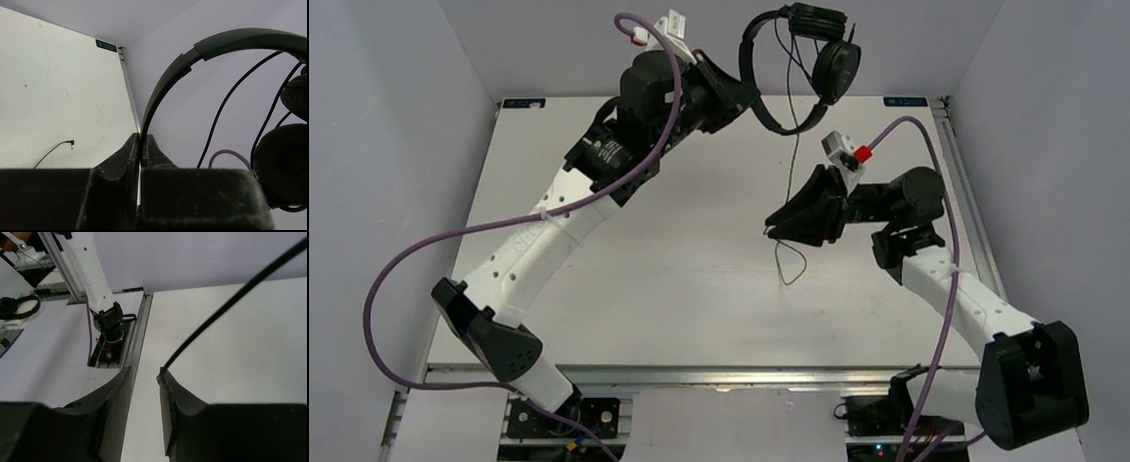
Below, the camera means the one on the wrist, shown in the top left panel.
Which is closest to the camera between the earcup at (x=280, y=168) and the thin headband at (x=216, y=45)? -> The thin headband.
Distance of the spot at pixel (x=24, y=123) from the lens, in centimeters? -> Approx. 46.2 centimeters.
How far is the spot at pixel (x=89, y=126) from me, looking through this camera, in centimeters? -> Approx. 61.0 centimeters.
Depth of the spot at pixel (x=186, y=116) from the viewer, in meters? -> Approx. 0.732 meters.
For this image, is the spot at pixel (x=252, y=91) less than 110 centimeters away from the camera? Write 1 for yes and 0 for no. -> 1
